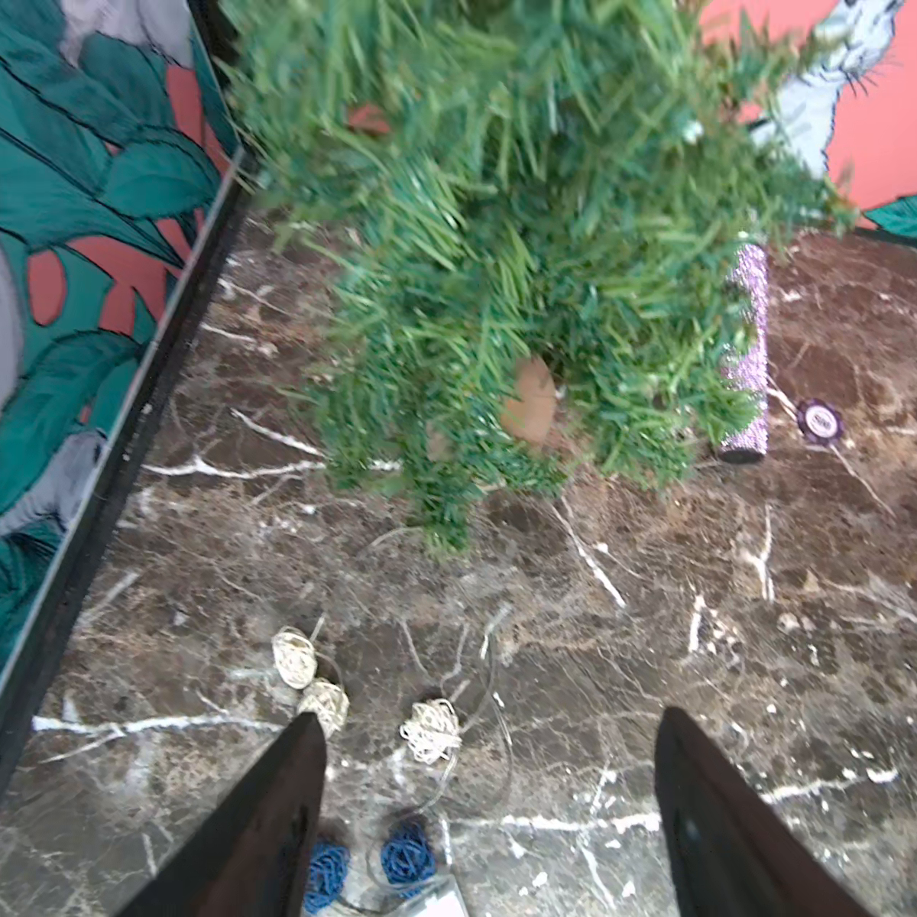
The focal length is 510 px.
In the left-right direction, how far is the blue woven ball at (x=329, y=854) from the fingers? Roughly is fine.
Should be 9 cm left.

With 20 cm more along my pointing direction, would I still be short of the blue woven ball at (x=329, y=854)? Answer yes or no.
No.

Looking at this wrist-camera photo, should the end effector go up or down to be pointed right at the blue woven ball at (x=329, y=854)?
Go down.

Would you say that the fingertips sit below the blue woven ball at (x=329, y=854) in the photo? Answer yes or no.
No.

